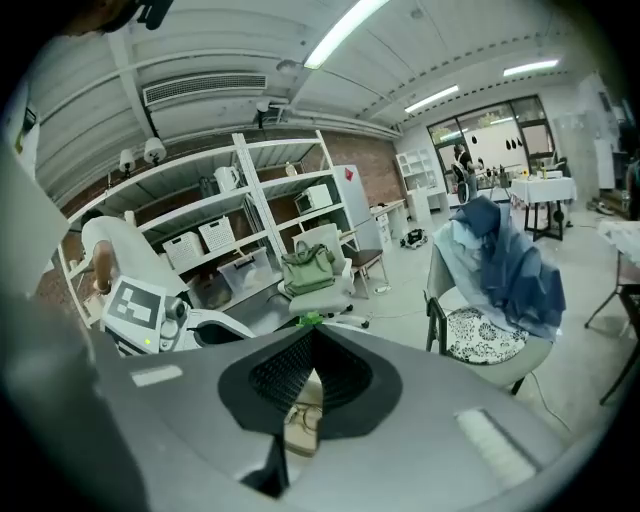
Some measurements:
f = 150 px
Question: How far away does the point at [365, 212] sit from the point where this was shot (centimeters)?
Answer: Somewhere near 207.6 cm.

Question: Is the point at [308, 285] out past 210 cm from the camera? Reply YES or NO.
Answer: NO.

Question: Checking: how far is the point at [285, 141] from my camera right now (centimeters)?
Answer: That's 136.3 cm.

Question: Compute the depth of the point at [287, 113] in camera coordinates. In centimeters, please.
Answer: It's roughly 171.7 cm from the lens.

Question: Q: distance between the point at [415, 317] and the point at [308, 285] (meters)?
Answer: Around 0.902 m, point to point.

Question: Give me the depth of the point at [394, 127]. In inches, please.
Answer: The depth is 133.7 in.

